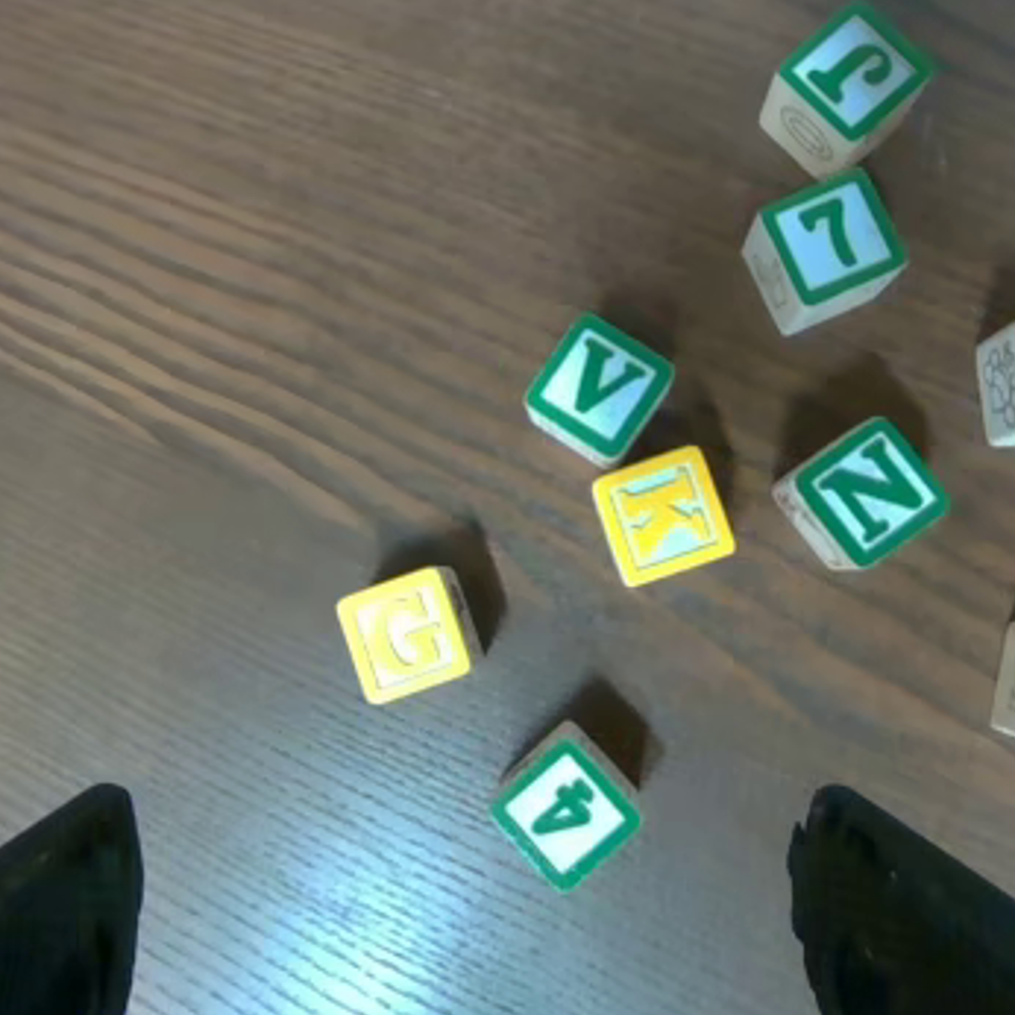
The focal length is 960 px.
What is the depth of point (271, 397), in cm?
29.9
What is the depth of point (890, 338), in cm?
27.4
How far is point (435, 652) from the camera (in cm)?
25.5
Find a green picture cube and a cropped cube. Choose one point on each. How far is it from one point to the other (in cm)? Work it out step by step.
Green picture cube: pixel (605, 382), depth ~ 25.4 cm
Cropped cube: pixel (825, 256), depth ~ 24.8 cm
Offset across the image ~ 6.5 cm
Depth offset = 25.4 - 24.8 = 0.6 cm
Distance = sqrt(offset across the image**2 + depth offset**2) = sqrt(6.5**2 + 0.6**2) = 6.5 cm
